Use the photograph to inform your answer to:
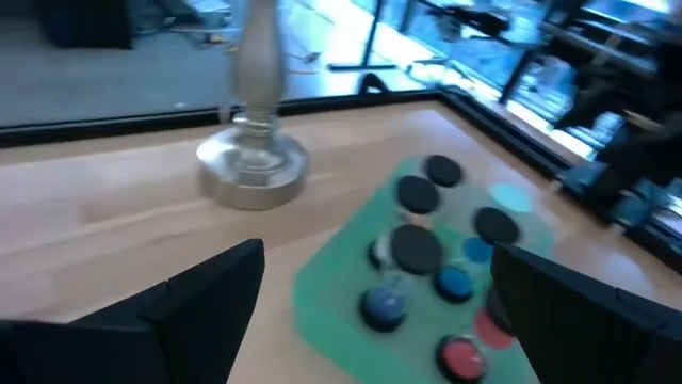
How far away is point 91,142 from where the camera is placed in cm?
41.9

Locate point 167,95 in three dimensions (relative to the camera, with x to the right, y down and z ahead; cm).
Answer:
(-108.1, -61.3, 210.0)

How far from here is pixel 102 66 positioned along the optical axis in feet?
7.149

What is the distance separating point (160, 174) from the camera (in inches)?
15.97

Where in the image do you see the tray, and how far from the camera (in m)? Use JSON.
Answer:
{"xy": [333, 293], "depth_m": 0.337}

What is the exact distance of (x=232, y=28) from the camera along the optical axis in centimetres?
315.1

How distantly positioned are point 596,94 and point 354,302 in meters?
0.340

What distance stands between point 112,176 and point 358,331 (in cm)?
31.9

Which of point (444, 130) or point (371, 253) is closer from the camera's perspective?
point (371, 253)

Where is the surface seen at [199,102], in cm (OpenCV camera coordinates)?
(-89.1, -57.2, 212.0)

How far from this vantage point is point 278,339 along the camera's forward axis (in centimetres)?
29.2

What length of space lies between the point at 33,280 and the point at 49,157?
171 millimetres

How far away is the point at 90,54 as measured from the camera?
2246 millimetres

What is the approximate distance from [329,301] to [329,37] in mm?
3643

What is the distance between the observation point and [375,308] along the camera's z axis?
311mm

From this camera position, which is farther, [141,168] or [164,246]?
[141,168]

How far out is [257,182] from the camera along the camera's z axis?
1.255ft

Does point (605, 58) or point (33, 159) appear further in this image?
point (605, 58)
